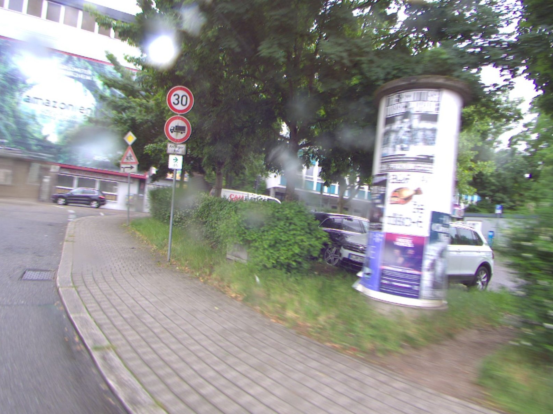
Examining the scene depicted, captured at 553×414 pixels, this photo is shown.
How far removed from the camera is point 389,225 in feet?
16.4

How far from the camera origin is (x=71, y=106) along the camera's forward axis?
30.9 meters

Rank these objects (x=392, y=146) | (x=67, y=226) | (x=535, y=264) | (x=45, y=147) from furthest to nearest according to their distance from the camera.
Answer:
(x=45, y=147) > (x=67, y=226) > (x=392, y=146) > (x=535, y=264)

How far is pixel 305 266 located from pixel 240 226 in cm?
148

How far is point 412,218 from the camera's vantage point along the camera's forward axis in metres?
4.80

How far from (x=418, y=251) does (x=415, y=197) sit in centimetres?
73

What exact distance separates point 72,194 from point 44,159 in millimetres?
4095

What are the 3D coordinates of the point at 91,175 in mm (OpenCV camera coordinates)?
(-17651, -2854, 32257)

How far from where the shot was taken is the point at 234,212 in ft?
24.0

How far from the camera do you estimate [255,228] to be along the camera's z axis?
22.1ft

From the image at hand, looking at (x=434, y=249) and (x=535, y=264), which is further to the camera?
(x=434, y=249)

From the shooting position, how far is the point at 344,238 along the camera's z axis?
25.5 ft

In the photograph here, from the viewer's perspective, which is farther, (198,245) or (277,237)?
(198,245)

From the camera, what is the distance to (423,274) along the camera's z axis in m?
4.76

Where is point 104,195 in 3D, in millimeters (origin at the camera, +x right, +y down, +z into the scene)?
(-15657, -963, 30813)

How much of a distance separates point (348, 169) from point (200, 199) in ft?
15.2

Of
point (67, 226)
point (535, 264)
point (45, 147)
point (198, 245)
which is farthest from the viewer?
point (45, 147)

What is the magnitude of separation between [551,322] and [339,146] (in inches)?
240

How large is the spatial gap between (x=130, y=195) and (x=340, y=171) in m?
28.8

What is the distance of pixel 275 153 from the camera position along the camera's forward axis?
33.2ft

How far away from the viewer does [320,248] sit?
634 centimetres

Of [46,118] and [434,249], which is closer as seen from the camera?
[434,249]

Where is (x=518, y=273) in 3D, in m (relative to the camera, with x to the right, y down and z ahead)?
(2.56, 0.68, 3.65)
